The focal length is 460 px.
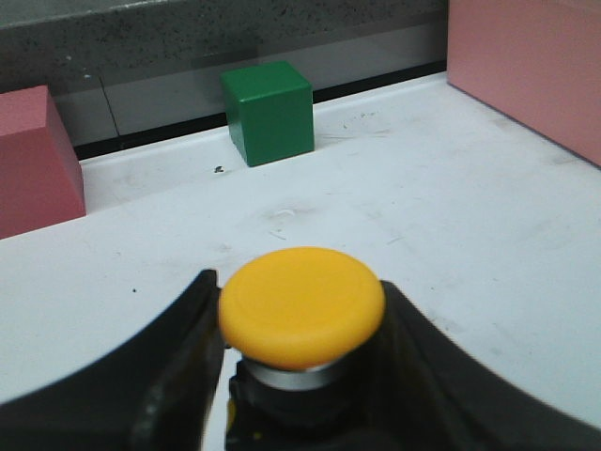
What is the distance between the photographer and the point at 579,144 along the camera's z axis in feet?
0.93

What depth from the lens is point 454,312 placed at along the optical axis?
20.3 centimetres

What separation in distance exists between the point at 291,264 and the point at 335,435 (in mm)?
40

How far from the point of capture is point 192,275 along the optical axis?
0.753 feet

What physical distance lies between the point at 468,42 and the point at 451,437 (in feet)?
1.09

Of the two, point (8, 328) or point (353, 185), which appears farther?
point (353, 185)

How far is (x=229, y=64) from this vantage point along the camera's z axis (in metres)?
0.33

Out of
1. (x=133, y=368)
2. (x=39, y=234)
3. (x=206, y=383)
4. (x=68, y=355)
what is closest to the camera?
(x=133, y=368)

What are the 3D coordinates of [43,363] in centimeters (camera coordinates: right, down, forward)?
(-10.8, 6.6, 19.4)

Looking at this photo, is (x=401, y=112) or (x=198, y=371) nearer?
(x=198, y=371)

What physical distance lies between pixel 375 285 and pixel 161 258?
160 millimetres

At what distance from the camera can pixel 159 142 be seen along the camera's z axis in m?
0.34

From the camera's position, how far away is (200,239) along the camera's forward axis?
25.1cm

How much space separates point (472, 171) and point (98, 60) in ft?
0.81

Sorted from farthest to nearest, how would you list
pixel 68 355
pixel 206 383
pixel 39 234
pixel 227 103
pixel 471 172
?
1. pixel 227 103
2. pixel 471 172
3. pixel 39 234
4. pixel 68 355
5. pixel 206 383

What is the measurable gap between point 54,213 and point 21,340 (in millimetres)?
84

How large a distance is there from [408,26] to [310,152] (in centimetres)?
14.5

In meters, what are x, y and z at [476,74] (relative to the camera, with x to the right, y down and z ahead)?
(0.132, -0.098, 0.348)

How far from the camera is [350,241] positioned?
9.58 inches

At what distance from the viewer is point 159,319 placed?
0.09 metres

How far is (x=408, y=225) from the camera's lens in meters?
0.25

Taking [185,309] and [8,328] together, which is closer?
[185,309]

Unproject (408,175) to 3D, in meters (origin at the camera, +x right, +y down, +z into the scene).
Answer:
(0.067, -0.018, 0.289)
